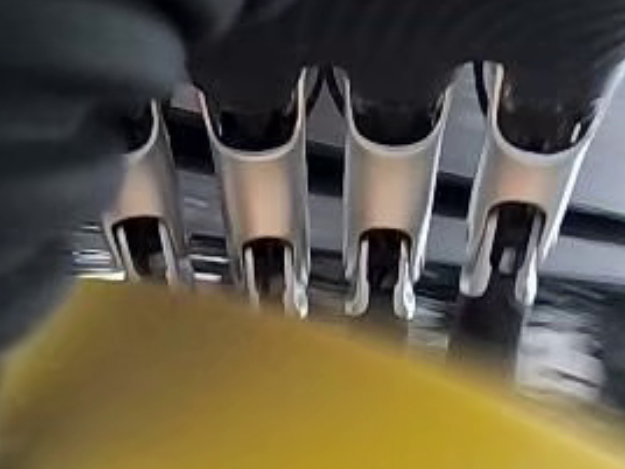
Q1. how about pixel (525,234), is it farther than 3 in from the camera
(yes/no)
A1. Yes

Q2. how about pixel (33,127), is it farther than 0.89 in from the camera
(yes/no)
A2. Yes

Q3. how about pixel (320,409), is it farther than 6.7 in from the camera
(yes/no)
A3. No

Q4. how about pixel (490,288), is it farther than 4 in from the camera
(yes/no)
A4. Yes

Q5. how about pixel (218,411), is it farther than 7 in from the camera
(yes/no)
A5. No

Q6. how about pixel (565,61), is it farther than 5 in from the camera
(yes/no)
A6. No

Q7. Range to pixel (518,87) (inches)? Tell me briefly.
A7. About 3.7 in from the camera.

